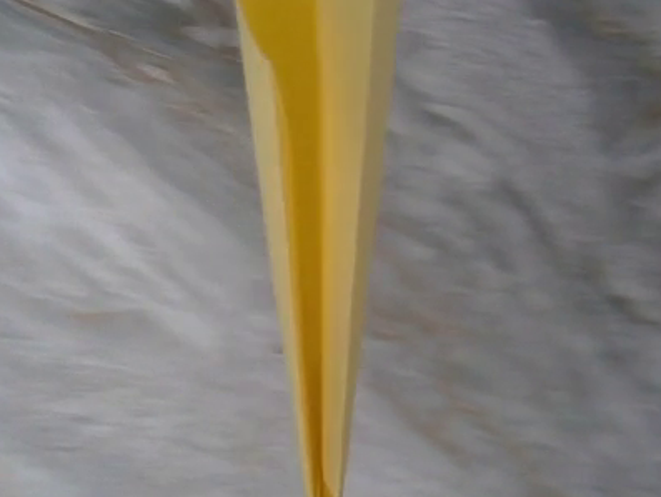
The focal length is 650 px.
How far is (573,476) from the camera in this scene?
0.239 m

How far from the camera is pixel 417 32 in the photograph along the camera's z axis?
0.839 feet

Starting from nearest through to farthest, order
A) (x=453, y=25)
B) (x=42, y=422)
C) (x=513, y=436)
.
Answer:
1. (x=42, y=422)
2. (x=513, y=436)
3. (x=453, y=25)

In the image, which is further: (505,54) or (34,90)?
(505,54)

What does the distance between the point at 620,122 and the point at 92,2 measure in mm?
205

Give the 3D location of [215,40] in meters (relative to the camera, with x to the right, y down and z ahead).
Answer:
(-0.042, -0.076, 0.244)

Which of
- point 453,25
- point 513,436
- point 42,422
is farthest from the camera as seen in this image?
point 453,25

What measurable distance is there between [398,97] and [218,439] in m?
0.142

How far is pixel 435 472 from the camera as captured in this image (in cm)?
23.2

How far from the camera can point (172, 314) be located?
228 mm

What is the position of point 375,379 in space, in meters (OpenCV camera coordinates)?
(0.016, 0.048, 0.234)

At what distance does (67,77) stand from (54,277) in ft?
0.236

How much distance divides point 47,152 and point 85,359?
7.4cm

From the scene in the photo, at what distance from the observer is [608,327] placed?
0.817 ft

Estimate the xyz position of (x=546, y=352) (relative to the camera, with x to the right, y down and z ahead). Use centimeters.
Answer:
(8.2, 4.0, 24.4)

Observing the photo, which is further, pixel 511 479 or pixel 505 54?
pixel 505 54

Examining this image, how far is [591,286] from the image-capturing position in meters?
0.250

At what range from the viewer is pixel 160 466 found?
0.220 metres

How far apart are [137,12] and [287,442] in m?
0.165

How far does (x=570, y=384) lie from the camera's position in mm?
244

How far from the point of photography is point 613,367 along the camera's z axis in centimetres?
24.7

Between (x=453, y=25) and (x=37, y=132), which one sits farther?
(x=453, y=25)

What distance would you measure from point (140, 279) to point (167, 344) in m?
0.025
